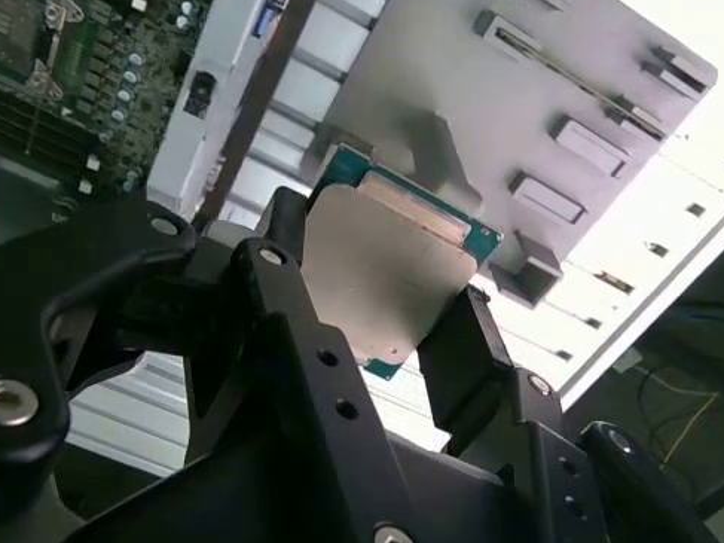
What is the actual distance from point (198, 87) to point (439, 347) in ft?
0.552

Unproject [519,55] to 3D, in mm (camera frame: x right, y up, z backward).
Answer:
(99, 135, -378)

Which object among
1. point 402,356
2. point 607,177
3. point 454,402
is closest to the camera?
point 454,402

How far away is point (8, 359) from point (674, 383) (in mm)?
1788

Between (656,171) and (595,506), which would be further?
(656,171)

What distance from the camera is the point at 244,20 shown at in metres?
0.237

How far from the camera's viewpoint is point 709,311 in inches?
54.46

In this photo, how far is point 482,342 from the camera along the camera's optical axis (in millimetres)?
132

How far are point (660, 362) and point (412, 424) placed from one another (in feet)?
4.000

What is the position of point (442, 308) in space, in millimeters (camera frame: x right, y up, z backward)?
(20, -9, -148)

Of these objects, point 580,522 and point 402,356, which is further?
point 402,356

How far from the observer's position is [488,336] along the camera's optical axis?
0.133 m

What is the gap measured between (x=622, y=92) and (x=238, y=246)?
379 mm

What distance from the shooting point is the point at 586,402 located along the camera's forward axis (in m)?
1.633

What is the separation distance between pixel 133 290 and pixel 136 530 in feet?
0.154

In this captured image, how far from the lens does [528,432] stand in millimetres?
99

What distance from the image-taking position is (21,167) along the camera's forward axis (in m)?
0.425

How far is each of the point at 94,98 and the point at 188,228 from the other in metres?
0.349

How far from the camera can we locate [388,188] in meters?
0.134

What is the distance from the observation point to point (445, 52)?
40.0 centimetres

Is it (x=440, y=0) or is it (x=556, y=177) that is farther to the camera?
(x=556, y=177)

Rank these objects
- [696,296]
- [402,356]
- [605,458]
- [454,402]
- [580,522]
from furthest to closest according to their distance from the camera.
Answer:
[696,296] → [402,356] → [454,402] → [605,458] → [580,522]

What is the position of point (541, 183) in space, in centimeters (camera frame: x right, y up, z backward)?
(13.0, 6.3, -43.5)
